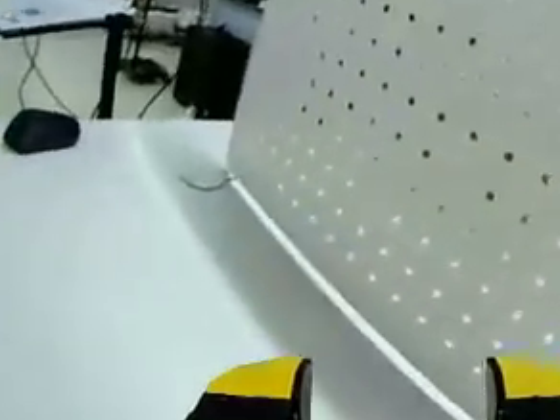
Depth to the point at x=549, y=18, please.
The distance between the lens and the point at x=549, y=18 is 160 millimetres.

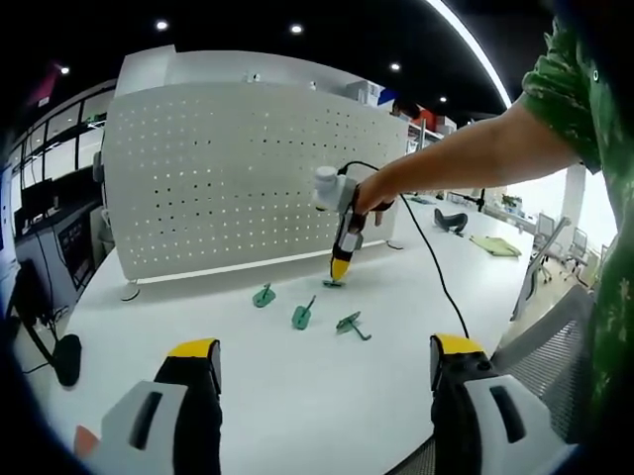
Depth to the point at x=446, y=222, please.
The distance between the lens and the point at x=446, y=222 is 814 millimetres.

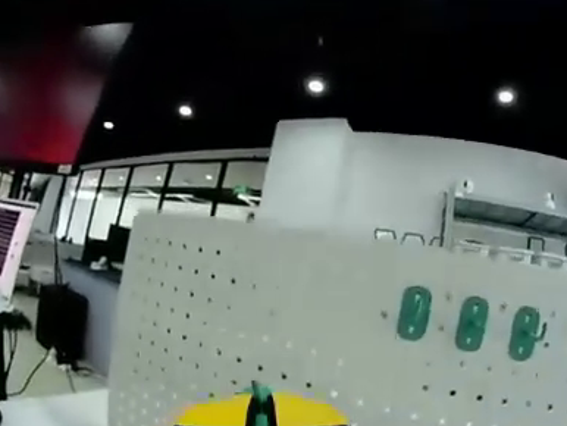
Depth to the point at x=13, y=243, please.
The distance between the lens and the point at x=13, y=243 is 500 millimetres.

